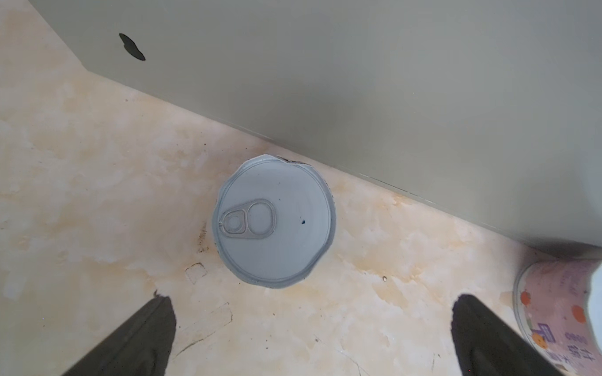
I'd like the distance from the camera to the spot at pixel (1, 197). 22.7 centimetres
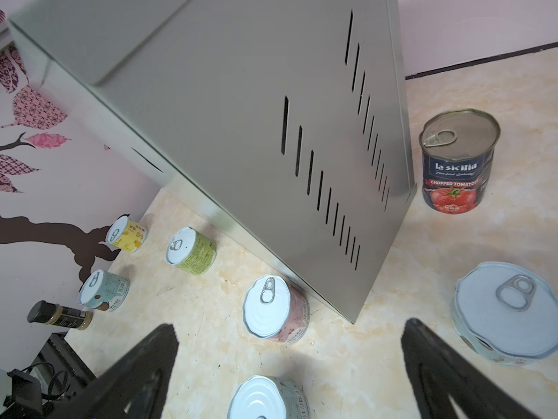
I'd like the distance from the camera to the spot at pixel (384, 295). 30.6 centimetres
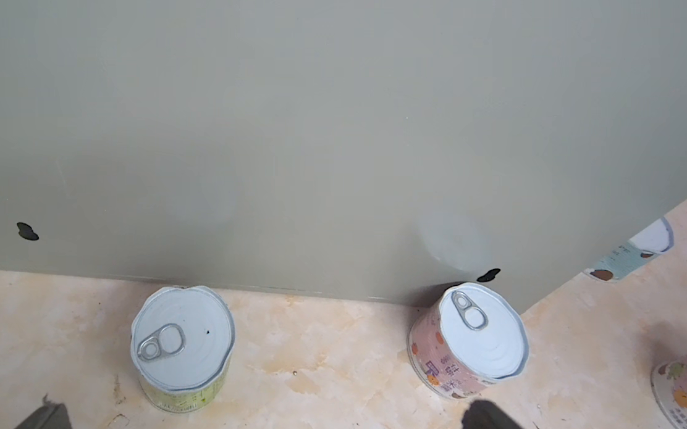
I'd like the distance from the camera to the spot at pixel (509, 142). 26.1 centimetres
